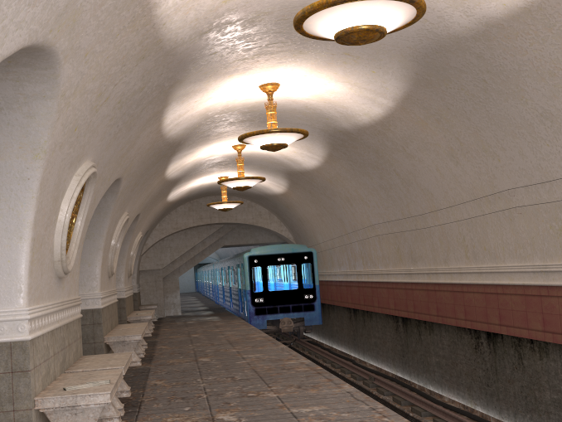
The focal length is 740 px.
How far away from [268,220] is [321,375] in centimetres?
1553

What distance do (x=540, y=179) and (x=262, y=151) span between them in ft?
26.9

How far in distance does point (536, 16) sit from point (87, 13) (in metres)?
4.00

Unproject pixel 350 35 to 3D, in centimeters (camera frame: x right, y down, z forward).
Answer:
(52, -132, 556)

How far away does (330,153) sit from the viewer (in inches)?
562

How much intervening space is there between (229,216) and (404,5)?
64.0 feet

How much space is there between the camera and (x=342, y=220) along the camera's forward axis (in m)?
17.7

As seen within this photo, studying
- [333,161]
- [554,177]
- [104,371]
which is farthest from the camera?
[333,161]

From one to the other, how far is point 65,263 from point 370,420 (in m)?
3.26

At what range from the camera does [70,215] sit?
22.8 ft

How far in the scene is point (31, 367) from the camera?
5.74 meters

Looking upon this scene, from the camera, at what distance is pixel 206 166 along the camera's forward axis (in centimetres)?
1732

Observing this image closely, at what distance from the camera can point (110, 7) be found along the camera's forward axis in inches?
195

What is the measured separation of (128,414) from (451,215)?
603 centimetres

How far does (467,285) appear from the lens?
1129 centimetres

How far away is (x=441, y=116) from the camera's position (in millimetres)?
9636

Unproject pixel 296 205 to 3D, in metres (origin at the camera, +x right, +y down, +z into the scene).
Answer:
(0.43, -0.16, 20.90)

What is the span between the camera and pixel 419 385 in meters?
13.9

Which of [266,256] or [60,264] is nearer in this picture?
[60,264]

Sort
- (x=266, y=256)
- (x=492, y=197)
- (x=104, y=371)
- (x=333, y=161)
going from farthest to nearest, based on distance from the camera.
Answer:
(x=266, y=256) > (x=333, y=161) > (x=492, y=197) > (x=104, y=371)

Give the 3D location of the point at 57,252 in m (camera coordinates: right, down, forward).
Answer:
(-2.15, 0.40, 6.97)

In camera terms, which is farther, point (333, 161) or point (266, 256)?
point (266, 256)

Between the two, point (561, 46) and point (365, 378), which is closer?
point (561, 46)
